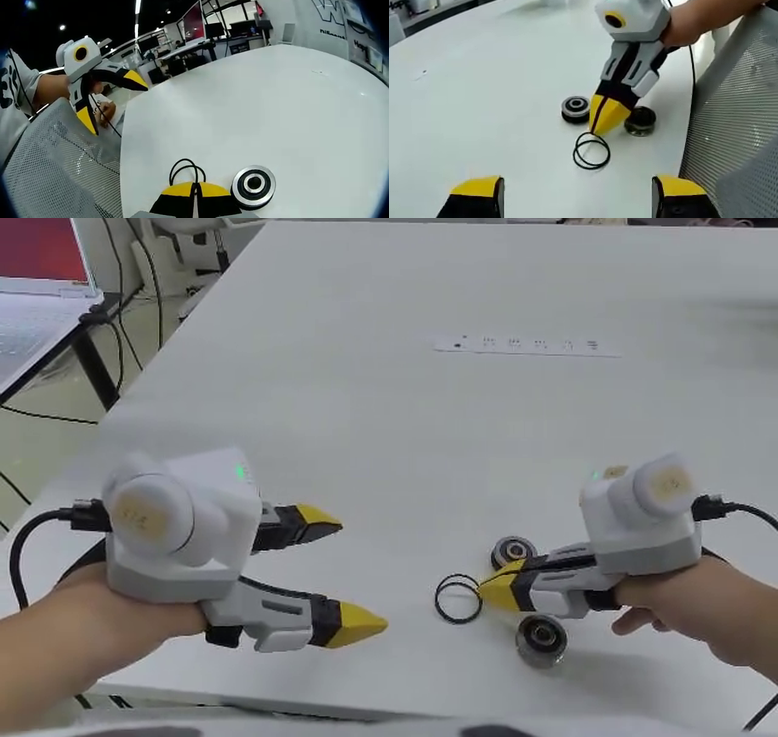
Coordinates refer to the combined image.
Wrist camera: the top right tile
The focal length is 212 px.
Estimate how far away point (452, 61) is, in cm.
48.4
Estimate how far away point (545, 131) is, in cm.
27.5
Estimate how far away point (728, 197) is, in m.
0.17
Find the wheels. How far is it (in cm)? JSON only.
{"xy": [576, 108], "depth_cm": 28.4}
